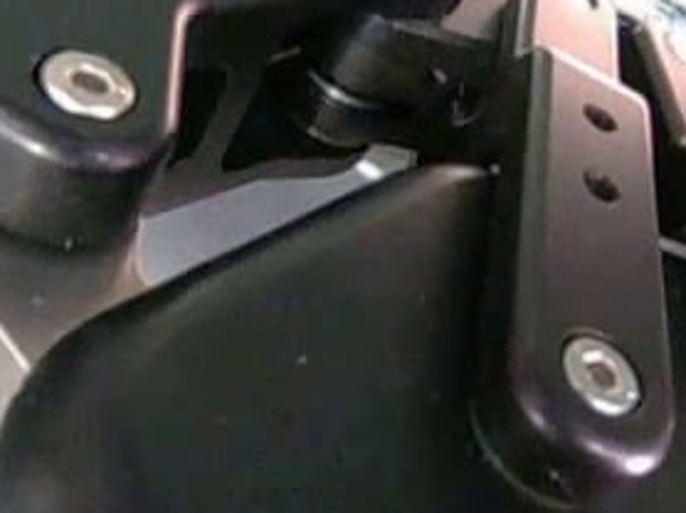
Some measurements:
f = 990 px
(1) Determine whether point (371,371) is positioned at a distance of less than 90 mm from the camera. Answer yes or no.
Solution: Yes
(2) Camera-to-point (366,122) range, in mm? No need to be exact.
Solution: 107 mm
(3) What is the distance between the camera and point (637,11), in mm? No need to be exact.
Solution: 116 mm
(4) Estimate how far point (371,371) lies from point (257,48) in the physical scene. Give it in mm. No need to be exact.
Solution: 40 mm
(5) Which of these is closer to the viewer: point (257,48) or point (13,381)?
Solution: Point (13,381)
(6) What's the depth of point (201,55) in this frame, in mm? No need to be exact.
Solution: 87 mm
